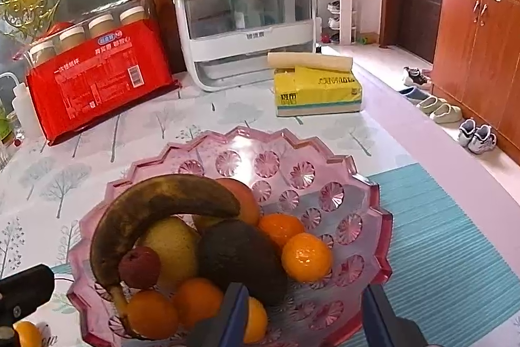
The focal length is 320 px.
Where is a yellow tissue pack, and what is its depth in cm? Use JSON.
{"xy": [304, 90], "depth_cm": 46.5}
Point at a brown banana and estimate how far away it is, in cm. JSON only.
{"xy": [152, 199], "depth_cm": 22.5}
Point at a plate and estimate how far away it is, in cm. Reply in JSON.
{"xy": [292, 176], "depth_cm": 33.5}
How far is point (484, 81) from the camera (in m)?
1.637
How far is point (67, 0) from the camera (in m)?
0.468
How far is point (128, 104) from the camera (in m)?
0.562
